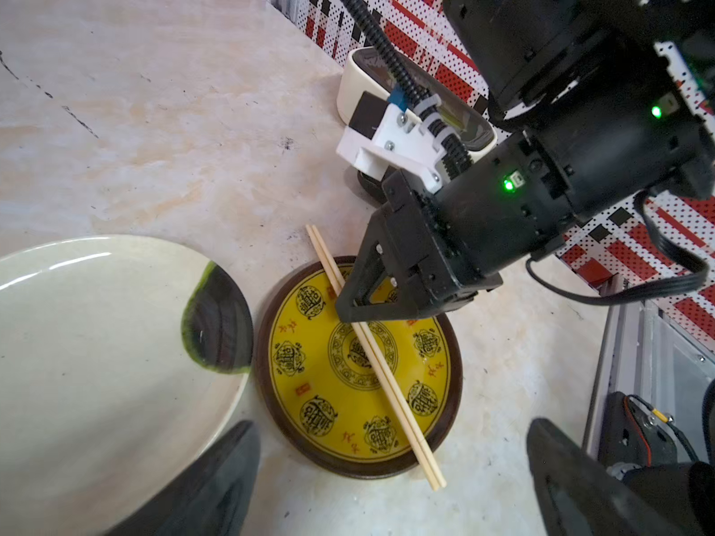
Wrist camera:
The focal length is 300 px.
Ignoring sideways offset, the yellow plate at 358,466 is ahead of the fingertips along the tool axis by 4.8 centimetres.
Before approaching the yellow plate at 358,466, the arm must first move 2.0 centimetres left and 9.5 centimetres down.
